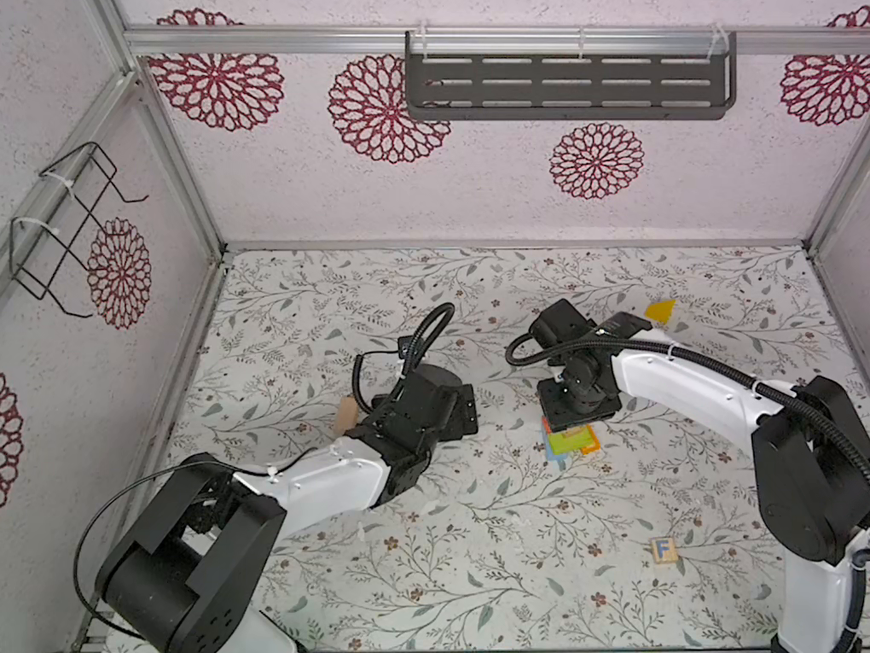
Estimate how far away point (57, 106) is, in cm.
83.2
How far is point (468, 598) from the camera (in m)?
0.832
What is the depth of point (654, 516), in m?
0.902
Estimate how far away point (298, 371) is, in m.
1.054
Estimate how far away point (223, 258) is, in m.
1.255
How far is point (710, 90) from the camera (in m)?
0.958
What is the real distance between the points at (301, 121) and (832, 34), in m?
0.850
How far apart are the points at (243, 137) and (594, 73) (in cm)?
60.0
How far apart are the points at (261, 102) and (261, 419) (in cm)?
51.7
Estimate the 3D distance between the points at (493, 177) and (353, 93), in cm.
28.8
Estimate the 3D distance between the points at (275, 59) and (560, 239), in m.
0.614
